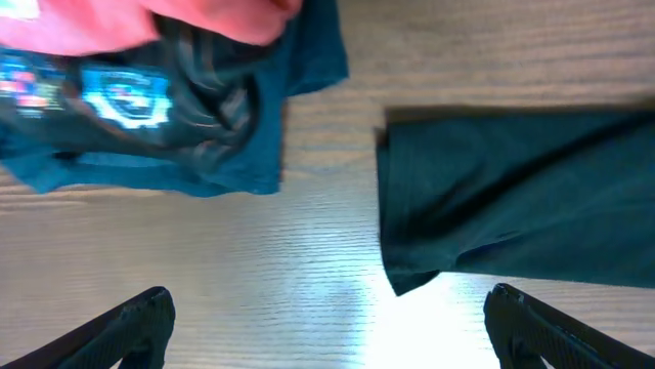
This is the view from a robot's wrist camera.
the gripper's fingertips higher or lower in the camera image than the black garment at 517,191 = lower
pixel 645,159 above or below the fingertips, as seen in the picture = above
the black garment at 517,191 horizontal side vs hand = right
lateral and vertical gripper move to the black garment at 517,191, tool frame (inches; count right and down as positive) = 5.9, 1.9
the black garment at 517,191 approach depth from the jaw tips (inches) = 6.5
